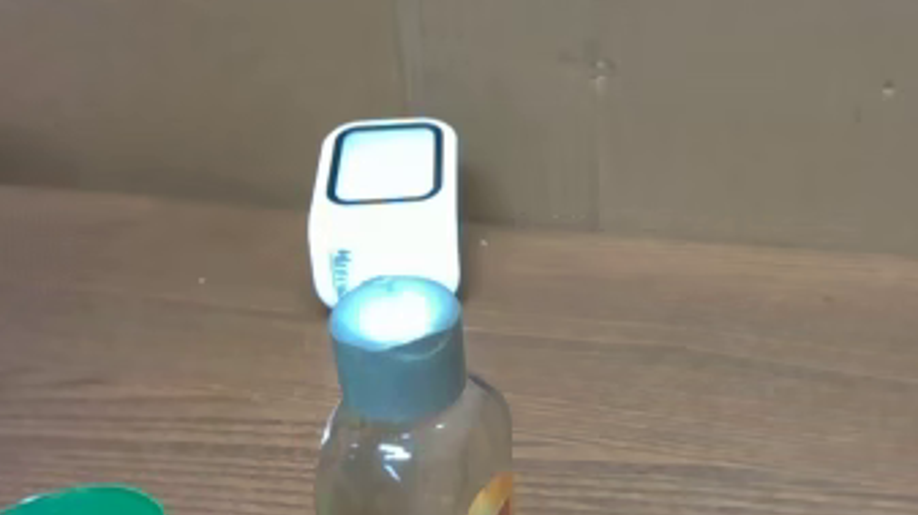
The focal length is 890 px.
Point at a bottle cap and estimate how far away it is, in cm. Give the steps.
Location: (396, 314)
Endpoints: (392, 280), (404, 421)
Apparent span = √((404 − 392)² + (421 − 280)²) = 142 px
True span ≈ 3.4 cm
Distance from the camera = focal length × true span / apparent span = 890 × 3.4 / 142 = 21.3 cm
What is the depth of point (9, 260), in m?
0.637
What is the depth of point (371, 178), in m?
0.562
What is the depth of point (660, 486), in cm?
39.8
